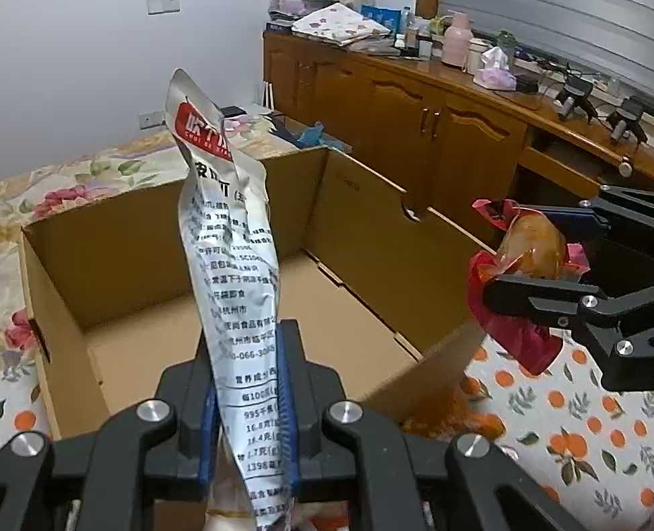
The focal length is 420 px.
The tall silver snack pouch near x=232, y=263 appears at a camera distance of 0.11 m.
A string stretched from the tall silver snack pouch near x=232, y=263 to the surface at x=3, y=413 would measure 0.30 m.
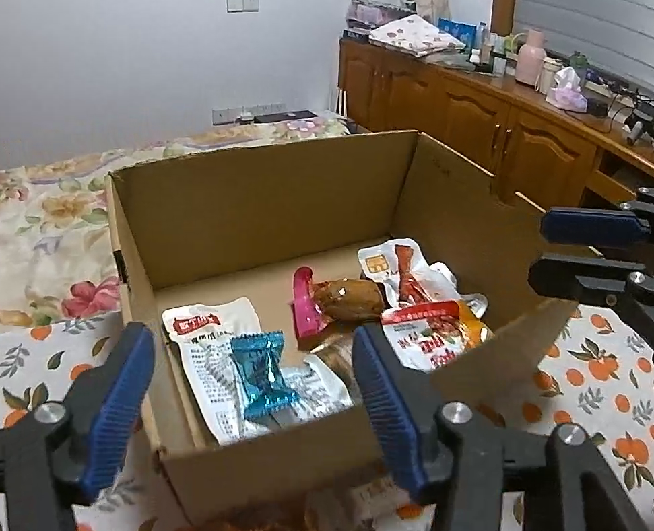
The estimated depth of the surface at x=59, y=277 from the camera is 0.71 m.
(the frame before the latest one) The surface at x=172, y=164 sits 1.17 m from the camera.
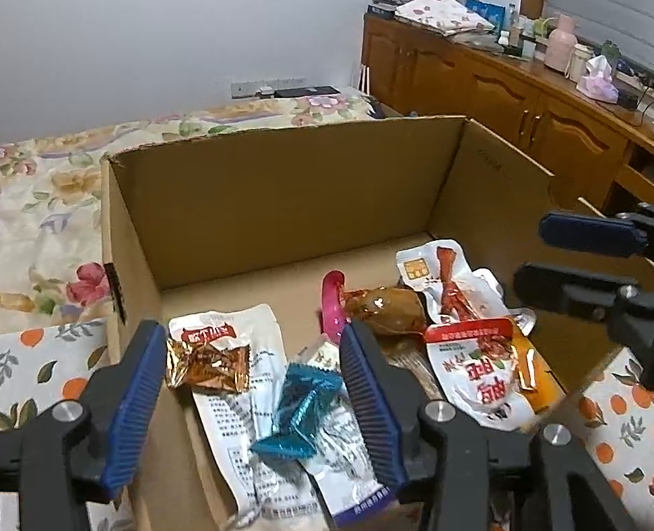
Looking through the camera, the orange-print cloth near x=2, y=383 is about 0.22 m away.
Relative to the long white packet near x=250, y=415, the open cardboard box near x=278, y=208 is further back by 0.08 m.
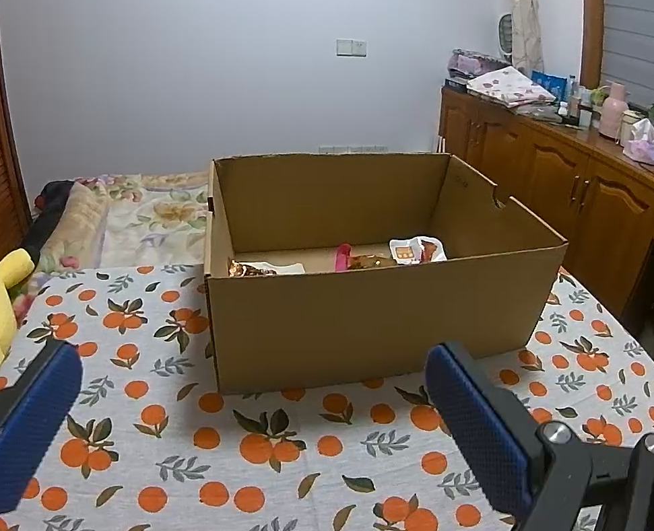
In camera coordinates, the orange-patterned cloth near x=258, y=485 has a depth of 0.26 m.
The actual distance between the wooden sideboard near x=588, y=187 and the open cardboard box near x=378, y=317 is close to 1.48 m.
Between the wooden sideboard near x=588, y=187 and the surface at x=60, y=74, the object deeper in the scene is the surface at x=60, y=74.
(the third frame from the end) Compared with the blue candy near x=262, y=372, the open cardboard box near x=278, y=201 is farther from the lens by 0.10 m.
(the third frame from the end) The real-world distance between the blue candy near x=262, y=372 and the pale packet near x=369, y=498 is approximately 0.11 m.
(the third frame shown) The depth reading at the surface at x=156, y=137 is 1.07 m.
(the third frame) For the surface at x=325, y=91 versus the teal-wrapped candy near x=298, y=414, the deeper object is the surface at x=325, y=91.
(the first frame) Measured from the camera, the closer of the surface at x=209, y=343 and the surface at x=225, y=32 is the surface at x=209, y=343.
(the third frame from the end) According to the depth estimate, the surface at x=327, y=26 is 2.01 m from the camera.
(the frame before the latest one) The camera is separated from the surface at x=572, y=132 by 1.19 m.
